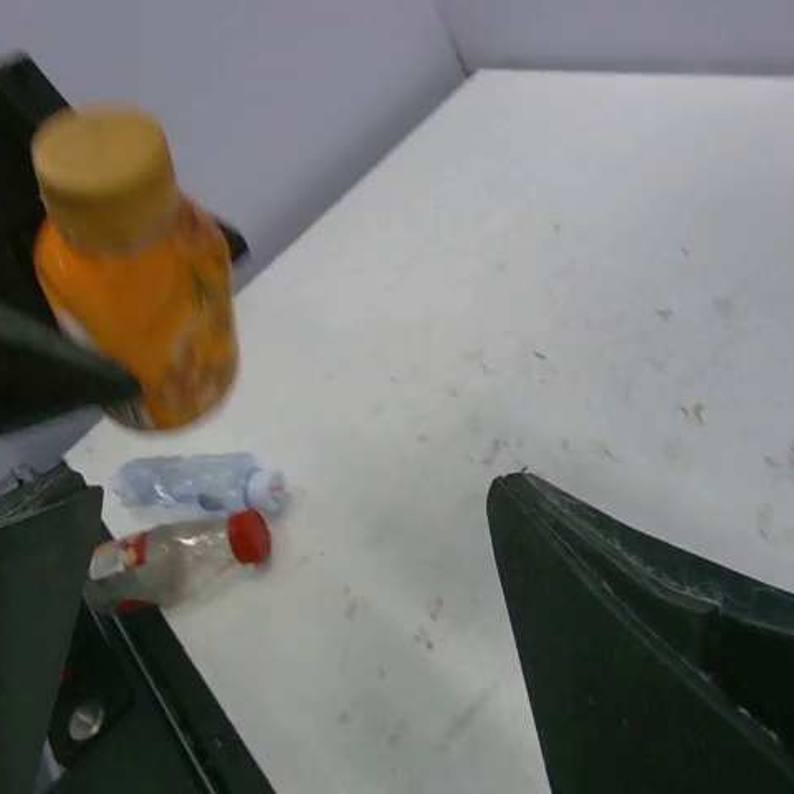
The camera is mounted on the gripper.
**Question:** If the gold cap at [103, 166] were nudged slightly to the left from the camera's view, would the gold cap at [103, 166] and the white cap at [268, 495] end up further apart or closer together?
**Answer:** further apart

**Question:** Which piece, right or left, would the orange bottle at [133, 265] land in if the picture were sliced top to bottom at a point between the orange bottle at [133, 265] and the white cap at [268, 495]?
**Answer:** left

**Question:** Turn the image a quarter turn counterclockwise. Which of the orange bottle at [133, 265] or the white cap at [268, 495] would then be further left?
**Answer:** the orange bottle

**Question:** A horizontal line sweeps up the photo from the bottom edge. Which of the orange bottle at [133, 265] or the white cap at [268, 495] does it touch first?
**Answer:** the white cap

**Question:** Which side border of the image, right or left, has less space between it and the orange bottle at [133, 265]?
**Answer:** left

